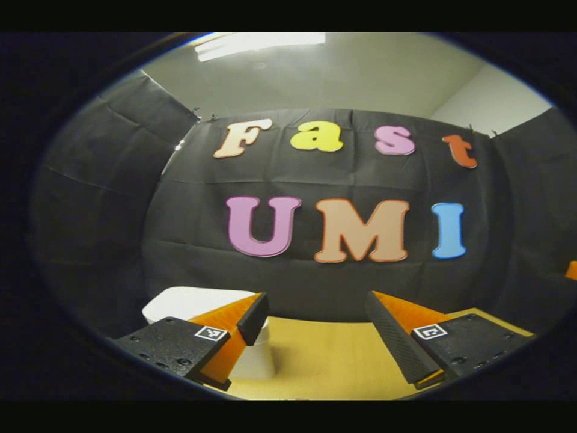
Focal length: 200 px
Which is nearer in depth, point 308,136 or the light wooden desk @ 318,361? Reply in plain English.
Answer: Measured from the camera, the closer of point 308,136 and the light wooden desk @ 318,361 is the light wooden desk @ 318,361.
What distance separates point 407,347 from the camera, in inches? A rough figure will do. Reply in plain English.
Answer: Seen from the camera, point 407,347 lies at a depth of 2 inches.
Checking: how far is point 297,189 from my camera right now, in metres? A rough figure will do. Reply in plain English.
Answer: Point 297,189 is at a depth of 0.74 metres.
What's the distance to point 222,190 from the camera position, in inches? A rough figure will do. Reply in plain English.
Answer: Point 222,190 sits 33 inches from the camera.
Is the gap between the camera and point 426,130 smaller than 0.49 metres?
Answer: Nope
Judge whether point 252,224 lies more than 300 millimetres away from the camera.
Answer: Yep
